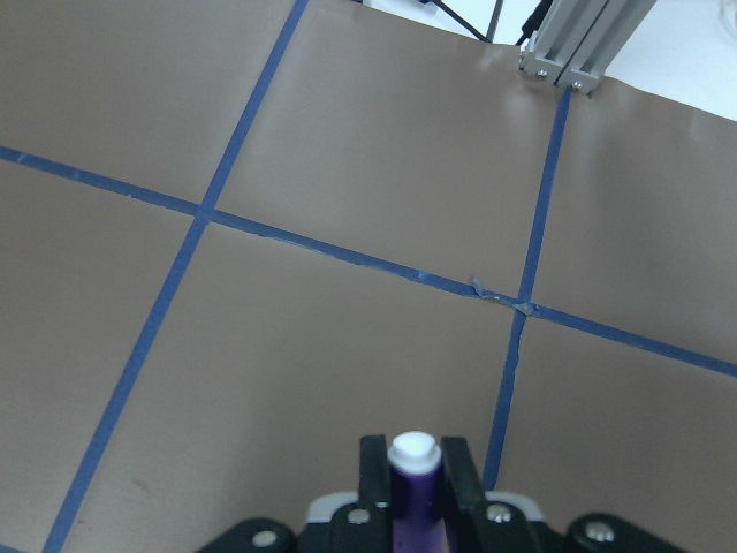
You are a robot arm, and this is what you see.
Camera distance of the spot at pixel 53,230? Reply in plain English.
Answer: The spot at pixel 53,230 is at a depth of 14.8 in.
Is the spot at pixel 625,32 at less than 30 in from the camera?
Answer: yes
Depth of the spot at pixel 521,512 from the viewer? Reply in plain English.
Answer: Measured from the camera, the spot at pixel 521,512 is 4.4 in away.
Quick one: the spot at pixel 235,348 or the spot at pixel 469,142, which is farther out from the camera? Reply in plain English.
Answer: Of the spot at pixel 469,142 and the spot at pixel 235,348, the one farther from the camera is the spot at pixel 469,142.
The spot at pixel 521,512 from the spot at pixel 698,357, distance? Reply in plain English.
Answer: The straight-line distance between the spot at pixel 521,512 and the spot at pixel 698,357 is 14.1 in.
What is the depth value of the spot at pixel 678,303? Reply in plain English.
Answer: The scene depth at the spot at pixel 678,303 is 16.3 in.
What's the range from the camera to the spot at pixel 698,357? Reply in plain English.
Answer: The spot at pixel 698,357 has a depth from the camera of 15.7 in.
